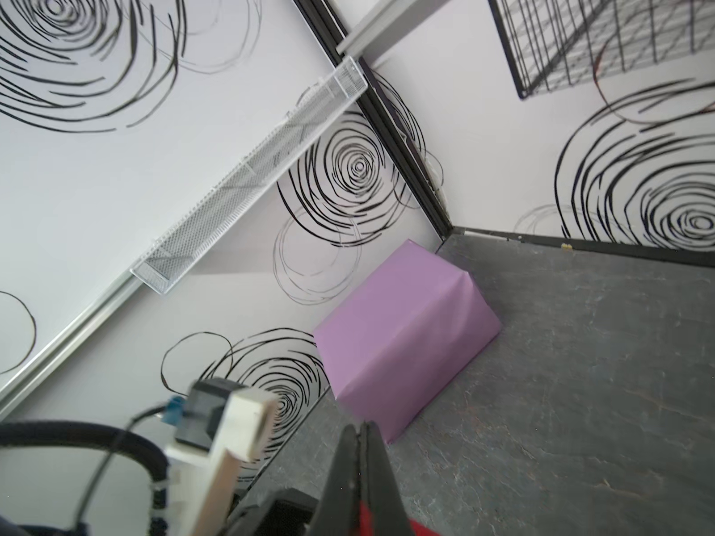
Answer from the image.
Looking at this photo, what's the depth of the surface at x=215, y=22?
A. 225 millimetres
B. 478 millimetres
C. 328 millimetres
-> B. 478 millimetres
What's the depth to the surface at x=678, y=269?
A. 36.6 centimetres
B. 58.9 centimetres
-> A. 36.6 centimetres
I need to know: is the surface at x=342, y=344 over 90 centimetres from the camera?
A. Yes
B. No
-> B. No
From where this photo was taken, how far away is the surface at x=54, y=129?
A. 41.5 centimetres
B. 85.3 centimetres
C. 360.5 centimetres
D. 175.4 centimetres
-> A. 41.5 centimetres
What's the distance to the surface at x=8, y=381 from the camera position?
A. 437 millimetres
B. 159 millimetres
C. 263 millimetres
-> A. 437 millimetres
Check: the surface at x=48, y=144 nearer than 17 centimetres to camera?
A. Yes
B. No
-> B. No
